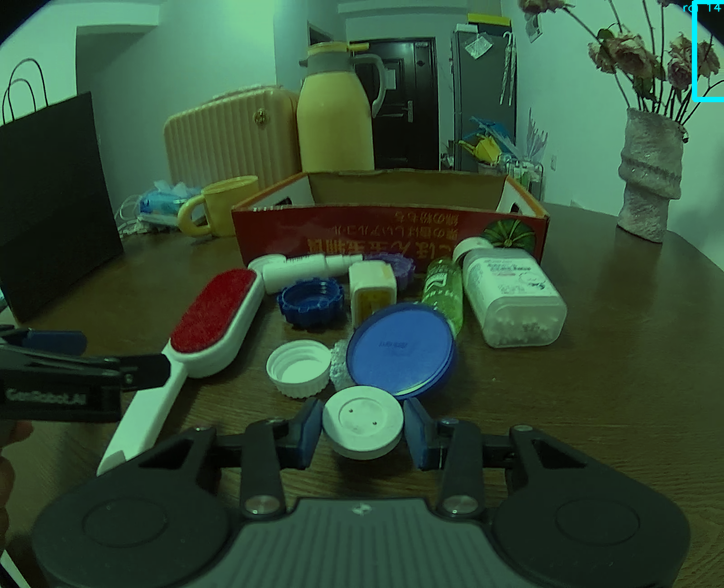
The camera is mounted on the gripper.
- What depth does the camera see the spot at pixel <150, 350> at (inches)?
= 9.9
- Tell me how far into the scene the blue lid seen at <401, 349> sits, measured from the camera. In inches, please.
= 7.7
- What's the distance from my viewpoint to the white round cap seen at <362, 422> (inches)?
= 5.2
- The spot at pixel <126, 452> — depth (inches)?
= 5.6
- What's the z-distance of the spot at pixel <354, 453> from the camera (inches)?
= 4.8
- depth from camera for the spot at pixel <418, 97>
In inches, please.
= 143.5
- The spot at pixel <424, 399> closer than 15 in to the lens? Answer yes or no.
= yes
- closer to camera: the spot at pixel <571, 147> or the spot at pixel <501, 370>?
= spot at pixel <501, 370>
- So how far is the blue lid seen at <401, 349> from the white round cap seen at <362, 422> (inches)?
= 2.8
